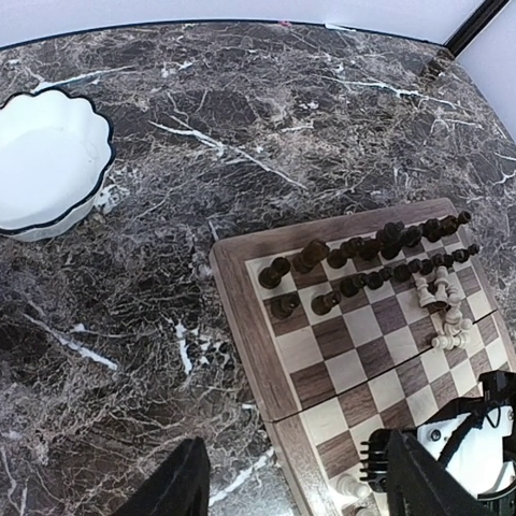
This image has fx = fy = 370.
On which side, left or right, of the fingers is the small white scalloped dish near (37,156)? From what I can see, left.
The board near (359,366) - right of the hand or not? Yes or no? yes
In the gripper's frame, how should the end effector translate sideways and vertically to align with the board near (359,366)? Move 0.053 meters to the right and 0.107 meters down.
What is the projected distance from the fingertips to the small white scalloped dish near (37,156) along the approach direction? About 0.215 meters.
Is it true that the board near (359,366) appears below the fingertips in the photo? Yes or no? No.
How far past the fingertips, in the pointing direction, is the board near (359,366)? Close to 0.165 meters.
